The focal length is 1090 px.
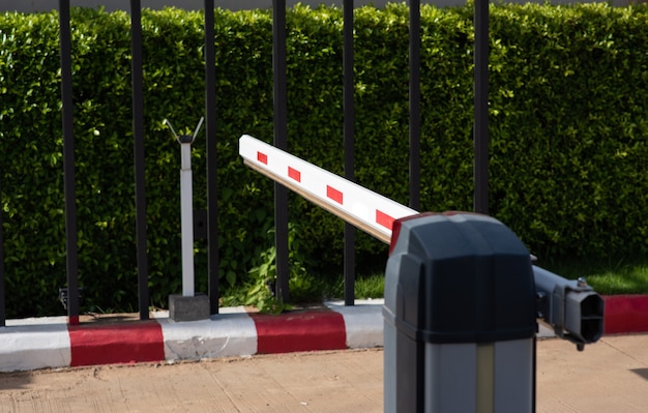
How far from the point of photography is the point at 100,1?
7980 mm

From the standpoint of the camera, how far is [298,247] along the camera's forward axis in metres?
6.18

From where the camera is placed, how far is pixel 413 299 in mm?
1993

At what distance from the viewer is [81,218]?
5824 mm

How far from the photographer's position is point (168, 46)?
580 centimetres

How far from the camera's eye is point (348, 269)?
5680 mm

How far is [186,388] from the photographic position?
486 centimetres

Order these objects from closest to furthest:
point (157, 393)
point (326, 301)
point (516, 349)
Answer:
point (516, 349) < point (157, 393) < point (326, 301)

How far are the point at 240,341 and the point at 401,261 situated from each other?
3369 mm

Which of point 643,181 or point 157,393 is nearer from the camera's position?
point 157,393

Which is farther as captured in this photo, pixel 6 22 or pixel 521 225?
pixel 521 225

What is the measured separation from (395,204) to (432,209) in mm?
3653

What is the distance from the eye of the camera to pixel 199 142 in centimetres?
604

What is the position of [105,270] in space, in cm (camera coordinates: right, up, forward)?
(-118, -35, 586)

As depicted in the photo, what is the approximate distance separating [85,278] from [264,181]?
1.12 m

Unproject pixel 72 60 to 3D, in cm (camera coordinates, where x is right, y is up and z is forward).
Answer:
(-130, 76, 565)

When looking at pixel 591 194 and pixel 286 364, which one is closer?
pixel 286 364

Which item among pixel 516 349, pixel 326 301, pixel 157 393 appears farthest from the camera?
pixel 326 301

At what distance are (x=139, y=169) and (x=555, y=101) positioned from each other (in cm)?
261

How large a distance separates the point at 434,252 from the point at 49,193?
13.2 ft

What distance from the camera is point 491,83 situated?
20.9 ft

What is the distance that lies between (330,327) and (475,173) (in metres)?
1.17

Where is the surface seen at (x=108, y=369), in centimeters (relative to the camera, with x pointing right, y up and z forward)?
(-102, -77, 514)
